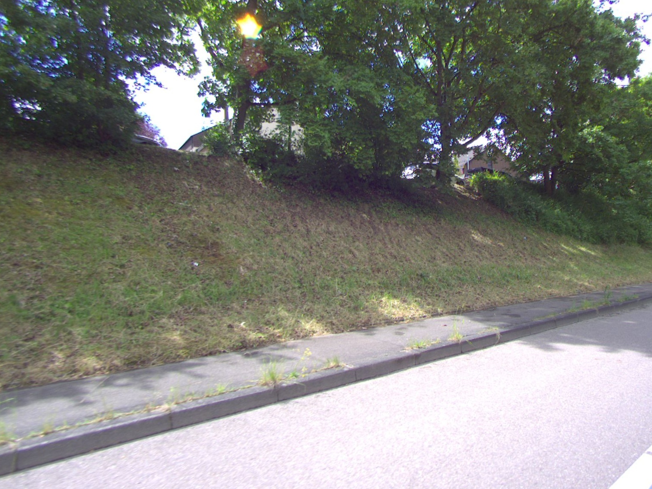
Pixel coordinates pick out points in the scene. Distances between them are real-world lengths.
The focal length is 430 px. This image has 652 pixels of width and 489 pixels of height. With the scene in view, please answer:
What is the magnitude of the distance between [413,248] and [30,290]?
28.9 feet

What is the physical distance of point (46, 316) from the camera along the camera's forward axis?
18.0 ft

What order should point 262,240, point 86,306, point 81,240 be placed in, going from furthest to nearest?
point 262,240 → point 81,240 → point 86,306

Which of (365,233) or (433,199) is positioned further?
(433,199)

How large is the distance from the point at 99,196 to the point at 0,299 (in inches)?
153

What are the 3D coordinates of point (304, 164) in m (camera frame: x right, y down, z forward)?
(-0.65, -2.41, 13.38)

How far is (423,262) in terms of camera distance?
1117cm

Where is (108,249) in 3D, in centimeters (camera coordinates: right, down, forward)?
(-363, 8, 733)

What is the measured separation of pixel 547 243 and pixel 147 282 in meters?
16.0

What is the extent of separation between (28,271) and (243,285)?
307 centimetres

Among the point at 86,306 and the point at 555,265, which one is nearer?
the point at 86,306

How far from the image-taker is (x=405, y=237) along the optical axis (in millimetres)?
12403

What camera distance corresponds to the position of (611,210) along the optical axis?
22.5 meters

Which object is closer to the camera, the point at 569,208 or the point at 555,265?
the point at 555,265

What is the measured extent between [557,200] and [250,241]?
19.5 m

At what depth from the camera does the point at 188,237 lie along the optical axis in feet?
28.2

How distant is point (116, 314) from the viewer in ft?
19.0

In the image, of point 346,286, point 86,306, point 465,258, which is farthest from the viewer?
point 465,258

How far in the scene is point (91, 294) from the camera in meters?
6.16

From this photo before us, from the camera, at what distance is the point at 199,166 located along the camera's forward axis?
40.1 feet

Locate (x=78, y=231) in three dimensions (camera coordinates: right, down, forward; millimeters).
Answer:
(-4287, -217, 7628)

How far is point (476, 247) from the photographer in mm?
13756

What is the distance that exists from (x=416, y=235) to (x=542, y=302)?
4304mm
